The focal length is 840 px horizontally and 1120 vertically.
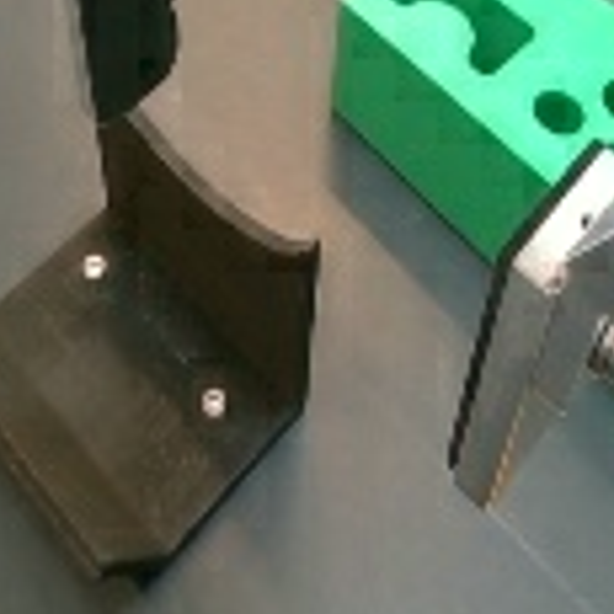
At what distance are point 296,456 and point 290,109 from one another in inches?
6.09

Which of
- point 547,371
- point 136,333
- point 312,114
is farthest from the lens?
point 312,114

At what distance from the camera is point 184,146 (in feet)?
1.352

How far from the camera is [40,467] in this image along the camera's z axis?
0.922ft

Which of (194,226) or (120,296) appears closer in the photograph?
(194,226)

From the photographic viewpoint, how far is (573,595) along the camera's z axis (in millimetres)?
310

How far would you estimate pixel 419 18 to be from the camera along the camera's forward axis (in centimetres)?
39.0

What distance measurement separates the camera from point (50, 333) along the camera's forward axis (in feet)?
1.126

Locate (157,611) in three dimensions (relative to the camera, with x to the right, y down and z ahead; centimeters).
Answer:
(-5.4, 8.3, 29.5)

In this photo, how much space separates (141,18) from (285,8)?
1.037ft

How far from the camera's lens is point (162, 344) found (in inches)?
13.56

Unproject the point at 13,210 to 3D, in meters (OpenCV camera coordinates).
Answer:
(-0.137, -0.034, 0.384)

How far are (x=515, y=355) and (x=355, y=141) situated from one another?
311 mm

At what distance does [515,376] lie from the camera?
4.69 inches

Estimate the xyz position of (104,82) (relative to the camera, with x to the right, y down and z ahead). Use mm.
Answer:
(-40, -33, 164)

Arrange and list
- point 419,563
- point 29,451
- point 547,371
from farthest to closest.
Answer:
point 419,563 → point 29,451 → point 547,371

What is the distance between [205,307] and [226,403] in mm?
36

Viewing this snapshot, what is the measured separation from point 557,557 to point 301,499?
0.323ft

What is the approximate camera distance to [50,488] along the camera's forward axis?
0.903 ft

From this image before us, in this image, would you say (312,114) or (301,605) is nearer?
(301,605)

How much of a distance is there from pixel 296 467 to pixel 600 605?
12.0 centimetres

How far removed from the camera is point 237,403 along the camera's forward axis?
0.333m

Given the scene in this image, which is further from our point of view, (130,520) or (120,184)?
(120,184)
